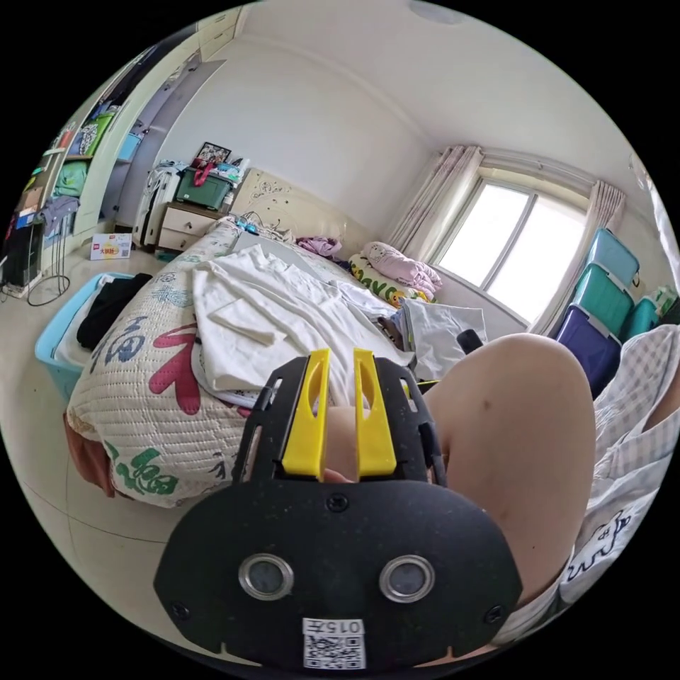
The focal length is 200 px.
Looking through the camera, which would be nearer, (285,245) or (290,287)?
(290,287)

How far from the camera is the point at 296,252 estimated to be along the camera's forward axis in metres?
1.60

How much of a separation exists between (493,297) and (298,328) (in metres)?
2.03

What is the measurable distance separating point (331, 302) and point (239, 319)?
41.5 centimetres

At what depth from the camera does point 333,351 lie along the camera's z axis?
433 mm

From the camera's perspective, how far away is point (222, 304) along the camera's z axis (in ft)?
1.16

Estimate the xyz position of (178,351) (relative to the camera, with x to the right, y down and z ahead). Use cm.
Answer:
(-22.0, 0.8, 21.6)

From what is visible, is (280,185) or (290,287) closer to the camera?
(290,287)

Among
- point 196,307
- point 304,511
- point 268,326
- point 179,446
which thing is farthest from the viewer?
point 268,326

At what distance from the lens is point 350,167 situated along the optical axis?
79.40 inches

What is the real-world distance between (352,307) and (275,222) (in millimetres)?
1925

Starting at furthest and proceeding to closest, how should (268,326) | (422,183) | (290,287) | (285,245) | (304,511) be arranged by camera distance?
(422,183) → (285,245) → (290,287) → (268,326) → (304,511)

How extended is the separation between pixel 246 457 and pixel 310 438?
0.03 meters

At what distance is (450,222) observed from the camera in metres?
2.14

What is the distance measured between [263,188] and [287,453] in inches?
104.82

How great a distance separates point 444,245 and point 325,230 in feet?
5.23

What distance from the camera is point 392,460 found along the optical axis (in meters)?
0.06

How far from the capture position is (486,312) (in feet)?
5.32

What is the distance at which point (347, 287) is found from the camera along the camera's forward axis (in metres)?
1.03

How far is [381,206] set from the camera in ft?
8.24

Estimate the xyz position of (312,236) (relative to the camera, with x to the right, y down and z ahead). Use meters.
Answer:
(-0.376, -1.387, 2.306)

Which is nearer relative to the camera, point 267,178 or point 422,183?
point 267,178

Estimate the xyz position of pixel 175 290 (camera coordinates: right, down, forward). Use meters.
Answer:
(-0.353, -0.117, 0.324)
